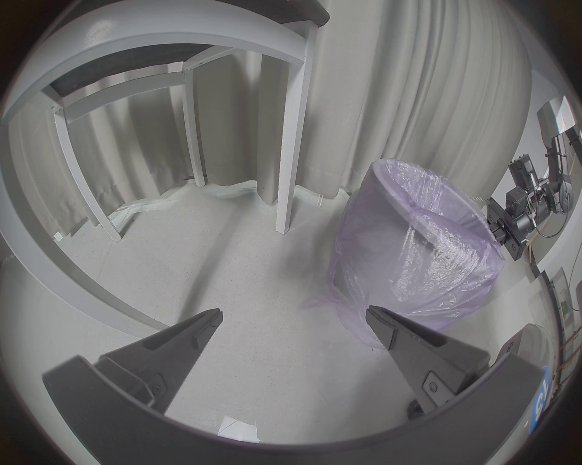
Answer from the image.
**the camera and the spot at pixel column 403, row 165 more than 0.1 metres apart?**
yep

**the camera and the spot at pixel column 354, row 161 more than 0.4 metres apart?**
yep

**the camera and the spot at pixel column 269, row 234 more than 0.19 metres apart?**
yep

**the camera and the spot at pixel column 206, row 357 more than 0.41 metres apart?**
nope

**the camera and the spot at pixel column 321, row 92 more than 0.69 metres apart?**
nope

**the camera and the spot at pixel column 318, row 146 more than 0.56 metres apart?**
nope

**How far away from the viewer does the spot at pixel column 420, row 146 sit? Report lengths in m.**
~0.535 metres

